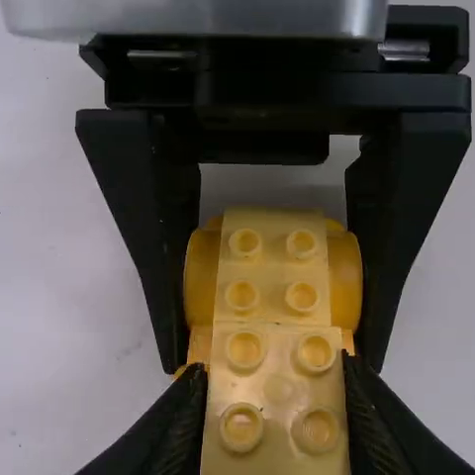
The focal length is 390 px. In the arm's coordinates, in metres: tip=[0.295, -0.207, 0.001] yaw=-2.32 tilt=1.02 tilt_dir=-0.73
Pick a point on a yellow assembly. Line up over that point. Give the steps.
Yellow assembly: pixel (276, 328)
Spot straight below the gripper: (276, 381)
Error right in the picture ≈ 0.000 m
Error up in the picture ≈ 0.011 m
Picture right, in the arm's axes = (cos(yaw), sin(yaw)) = (cos(-2.32), sin(-2.32)) = (-0.681, -0.732)
Picture up, in the arm's axes = (-sin(yaw), cos(yaw)) = (0.732, -0.681)
Move = error right × picture right + error up × picture up = 0.000 × (-0.681, -0.732) + 0.011 × (0.732, -0.681) = (0.008, -0.007) m
Target = tip + move = (0.295, -0.207) + (0.008, -0.007) = (0.303, -0.214) m
Length of the move = √(0.008² + (-0.007)²) = 0.011 m
Already lined up (within 0.02 m)? 0.011 < 0.02, so yes
